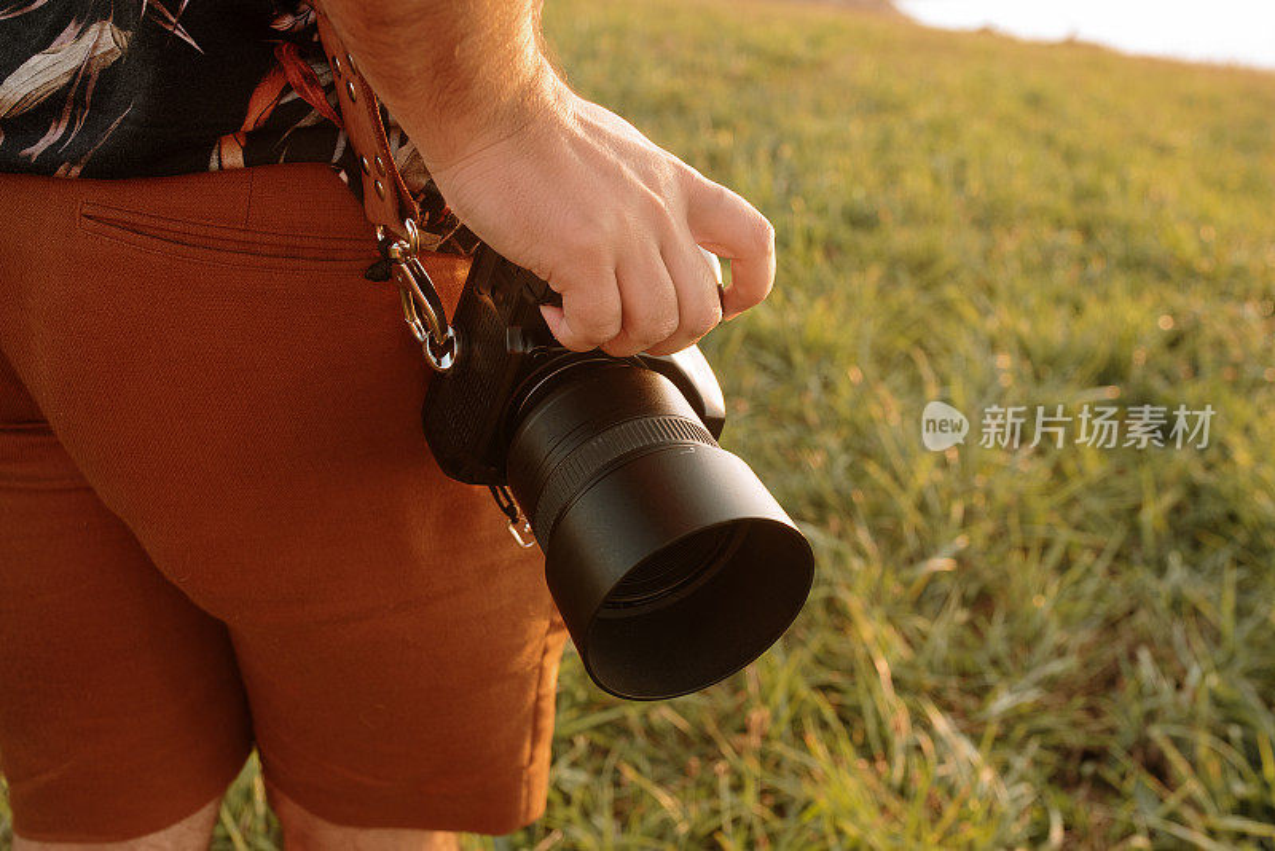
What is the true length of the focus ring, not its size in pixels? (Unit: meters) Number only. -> 0.069
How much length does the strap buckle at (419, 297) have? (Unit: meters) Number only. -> 0.060
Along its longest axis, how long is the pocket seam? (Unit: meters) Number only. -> 0.112
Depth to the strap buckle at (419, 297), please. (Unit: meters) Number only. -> 0.572
